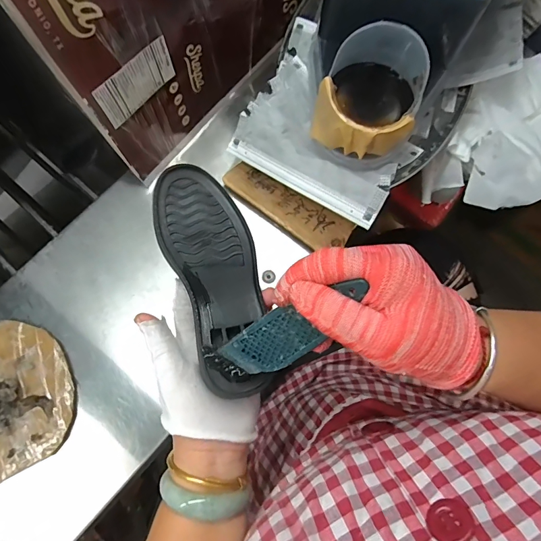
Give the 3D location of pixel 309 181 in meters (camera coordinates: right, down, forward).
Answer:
(0.038, -0.089, 0.375)

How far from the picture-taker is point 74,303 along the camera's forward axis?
40.6cm

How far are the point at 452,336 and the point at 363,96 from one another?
10.43 inches

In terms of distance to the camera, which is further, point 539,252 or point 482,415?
point 539,252

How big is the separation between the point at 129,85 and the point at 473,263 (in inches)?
47.83

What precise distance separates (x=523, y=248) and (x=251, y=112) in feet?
3.244

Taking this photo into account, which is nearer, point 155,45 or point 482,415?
point 482,415

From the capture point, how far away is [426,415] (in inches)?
10.98

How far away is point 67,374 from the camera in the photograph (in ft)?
1.256

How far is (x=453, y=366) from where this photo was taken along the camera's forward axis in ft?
0.710

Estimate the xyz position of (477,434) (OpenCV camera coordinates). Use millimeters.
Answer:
(134, 106, 244)

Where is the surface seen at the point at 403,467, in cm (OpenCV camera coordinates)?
(8.6, 12.7, 24.3)

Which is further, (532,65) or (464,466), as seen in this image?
(532,65)

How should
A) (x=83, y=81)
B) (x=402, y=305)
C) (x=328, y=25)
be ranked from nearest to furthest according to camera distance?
1. (x=402, y=305)
2. (x=83, y=81)
3. (x=328, y=25)

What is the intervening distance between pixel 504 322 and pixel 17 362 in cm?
43.4

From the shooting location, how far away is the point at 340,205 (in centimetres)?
37.3

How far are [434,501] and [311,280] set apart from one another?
0.146m

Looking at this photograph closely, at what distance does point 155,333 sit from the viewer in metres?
0.280

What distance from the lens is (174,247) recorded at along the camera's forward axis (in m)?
0.317

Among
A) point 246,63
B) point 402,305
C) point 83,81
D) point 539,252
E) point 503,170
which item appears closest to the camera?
point 402,305

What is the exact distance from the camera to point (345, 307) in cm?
20.5

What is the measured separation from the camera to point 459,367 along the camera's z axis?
0.215m

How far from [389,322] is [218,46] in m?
0.340
